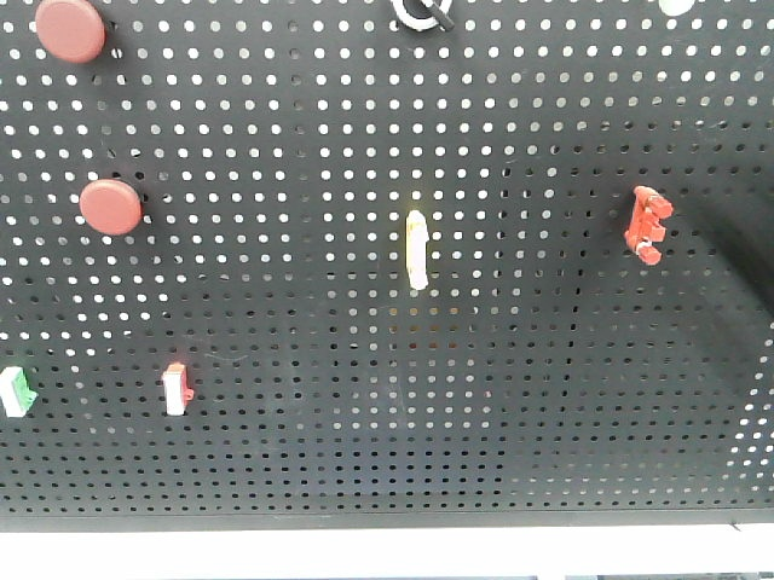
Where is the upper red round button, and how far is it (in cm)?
(73, 32), 34.8 cm
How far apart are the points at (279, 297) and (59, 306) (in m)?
0.17
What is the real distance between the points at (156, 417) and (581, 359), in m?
0.36
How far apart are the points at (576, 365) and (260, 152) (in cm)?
29.7
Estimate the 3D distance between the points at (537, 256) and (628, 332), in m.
0.10
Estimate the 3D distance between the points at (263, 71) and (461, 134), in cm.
13.6
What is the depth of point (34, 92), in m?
0.38
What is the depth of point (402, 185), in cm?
41.8
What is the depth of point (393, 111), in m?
0.40
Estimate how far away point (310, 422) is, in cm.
50.7
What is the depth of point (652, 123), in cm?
40.4
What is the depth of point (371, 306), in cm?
46.1
